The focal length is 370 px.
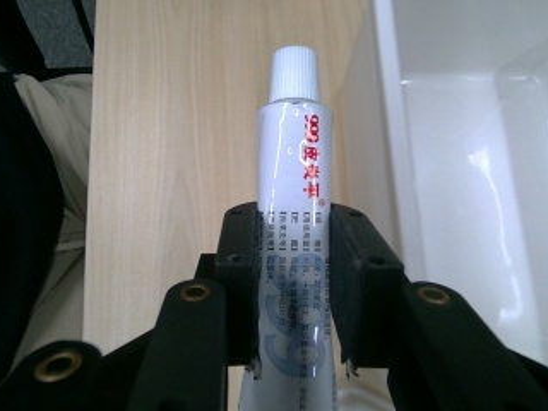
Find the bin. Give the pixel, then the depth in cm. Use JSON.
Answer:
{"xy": [492, 172], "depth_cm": 28.3}

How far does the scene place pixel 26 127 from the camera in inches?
13.71

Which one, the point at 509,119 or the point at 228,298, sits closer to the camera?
the point at 228,298

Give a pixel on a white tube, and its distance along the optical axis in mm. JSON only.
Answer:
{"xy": [291, 172], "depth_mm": 101}

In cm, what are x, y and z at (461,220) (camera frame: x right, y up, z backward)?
(13.5, -1.0, -27.5)

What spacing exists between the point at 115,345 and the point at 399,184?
0.697ft

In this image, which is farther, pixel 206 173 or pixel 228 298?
pixel 206 173

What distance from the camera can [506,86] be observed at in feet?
0.98

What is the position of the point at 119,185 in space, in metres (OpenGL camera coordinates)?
(-0.116, 0.015, -0.273)

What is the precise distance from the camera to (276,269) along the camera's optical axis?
9.5 centimetres

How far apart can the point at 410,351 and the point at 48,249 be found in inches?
14.18

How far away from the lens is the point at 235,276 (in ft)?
0.24

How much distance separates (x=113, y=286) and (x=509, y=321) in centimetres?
27.5

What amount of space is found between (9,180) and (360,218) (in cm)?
33.7

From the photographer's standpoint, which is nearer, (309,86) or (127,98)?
(309,86)

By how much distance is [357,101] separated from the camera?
9.90 inches

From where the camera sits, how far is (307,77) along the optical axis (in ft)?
0.37

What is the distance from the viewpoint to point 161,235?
267mm

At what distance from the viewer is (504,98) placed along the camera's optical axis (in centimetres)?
29.6
